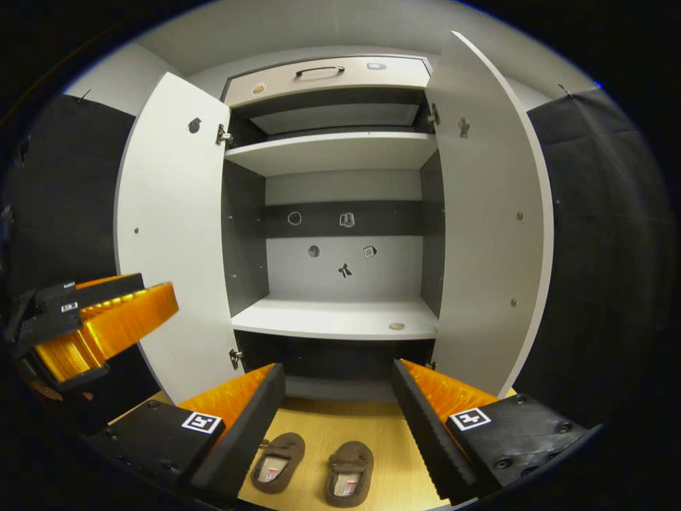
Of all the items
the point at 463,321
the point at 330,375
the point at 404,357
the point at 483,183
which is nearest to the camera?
the point at 483,183

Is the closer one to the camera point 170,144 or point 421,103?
point 170,144

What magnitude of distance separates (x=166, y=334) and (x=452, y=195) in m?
0.560

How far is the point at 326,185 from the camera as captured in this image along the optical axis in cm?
69.2

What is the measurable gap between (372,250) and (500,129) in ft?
1.825

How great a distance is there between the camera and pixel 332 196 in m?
0.694

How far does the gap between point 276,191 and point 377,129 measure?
0.413 metres

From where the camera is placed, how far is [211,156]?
1.329 feet

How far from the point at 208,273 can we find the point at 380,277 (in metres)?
0.493

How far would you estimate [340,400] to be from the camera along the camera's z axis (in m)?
0.447

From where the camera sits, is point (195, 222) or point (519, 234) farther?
point (195, 222)

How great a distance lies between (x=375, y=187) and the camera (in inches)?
26.71

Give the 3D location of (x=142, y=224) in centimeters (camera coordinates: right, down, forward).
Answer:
(-29.3, -5.7, 24.7)

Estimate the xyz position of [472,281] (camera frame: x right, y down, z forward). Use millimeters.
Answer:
(195, 41, 298)

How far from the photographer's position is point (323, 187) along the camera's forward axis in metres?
0.693

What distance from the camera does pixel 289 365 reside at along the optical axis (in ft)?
1.927

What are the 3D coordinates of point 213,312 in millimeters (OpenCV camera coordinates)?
(-266, 134, 419)

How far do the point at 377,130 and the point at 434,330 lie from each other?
0.700m

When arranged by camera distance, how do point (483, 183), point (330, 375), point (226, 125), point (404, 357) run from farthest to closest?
point (404, 357), point (330, 375), point (226, 125), point (483, 183)

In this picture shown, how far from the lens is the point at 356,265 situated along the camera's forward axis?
71.2cm

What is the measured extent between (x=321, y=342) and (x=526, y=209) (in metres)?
0.741

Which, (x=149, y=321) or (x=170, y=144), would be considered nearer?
(x=149, y=321)

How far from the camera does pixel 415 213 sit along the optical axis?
2.211 ft
